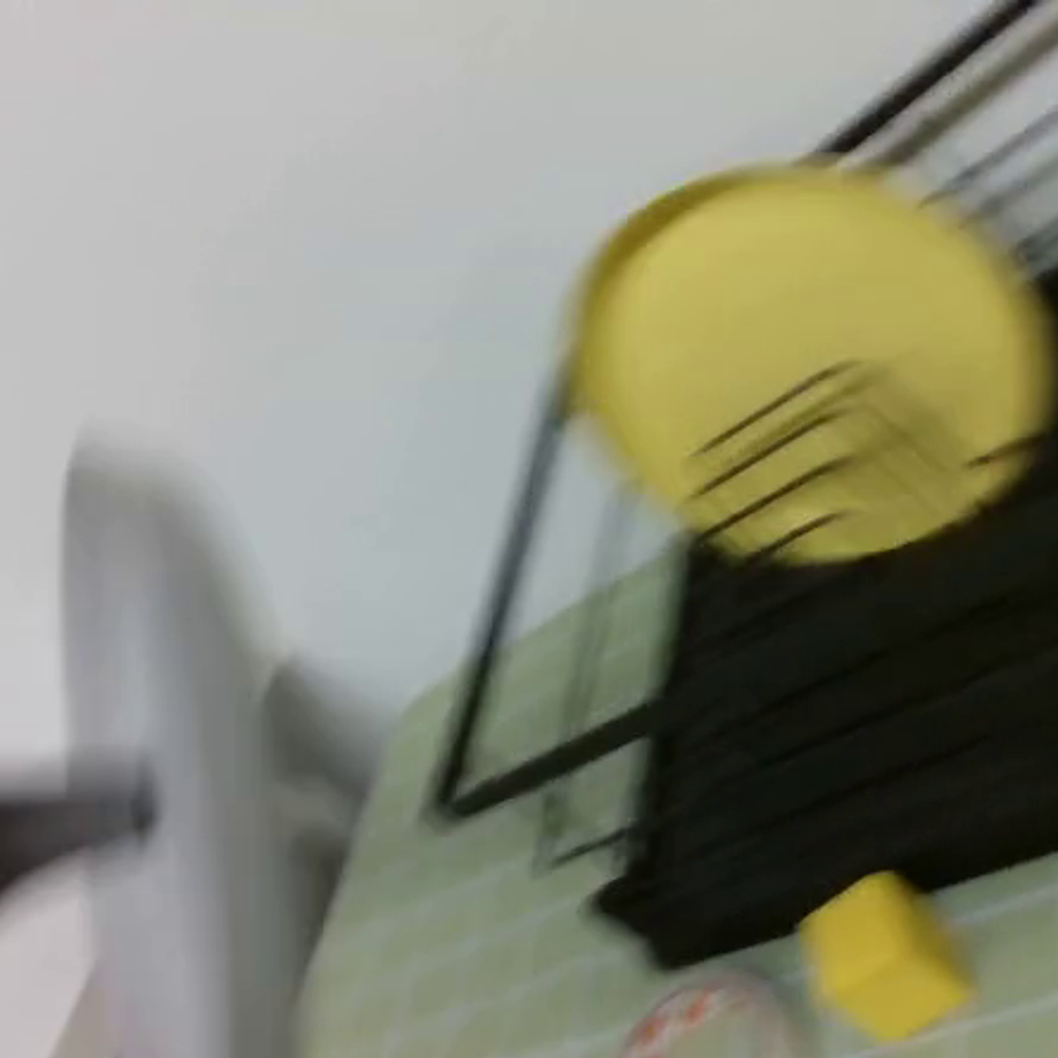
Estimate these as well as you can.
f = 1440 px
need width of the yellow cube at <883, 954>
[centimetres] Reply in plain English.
The real-world width of the yellow cube at <883, 954> is close to 4.9 cm.
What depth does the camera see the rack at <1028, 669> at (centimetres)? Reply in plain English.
The camera is separated from the rack at <1028, 669> by 50.4 cm.
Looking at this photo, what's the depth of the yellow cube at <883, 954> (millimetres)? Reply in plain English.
The yellow cube at <883, 954> has a depth from the camera of 476 mm.
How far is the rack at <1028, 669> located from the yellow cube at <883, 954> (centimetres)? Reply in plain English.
The yellow cube at <883, 954> lies at a distance from the rack at <1028, 669> of about 11.2 cm.
